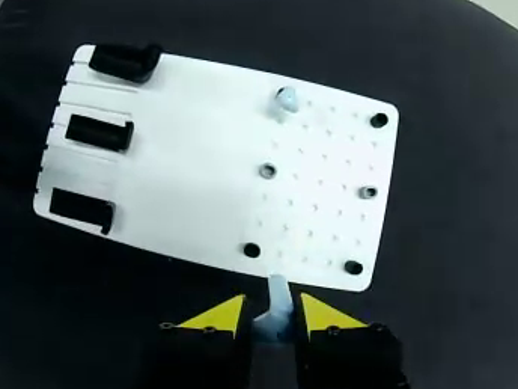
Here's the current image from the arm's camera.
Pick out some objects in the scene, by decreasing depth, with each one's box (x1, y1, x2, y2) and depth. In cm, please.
1. white perforated board: [35, 45, 399, 291], 24.1 cm
2. black plastic clip: [89, 44, 163, 84], 21.2 cm
3. black plastic clip: [50, 188, 114, 235], 20.9 cm
4. black plastic clip: [66, 115, 134, 152], 20.5 cm

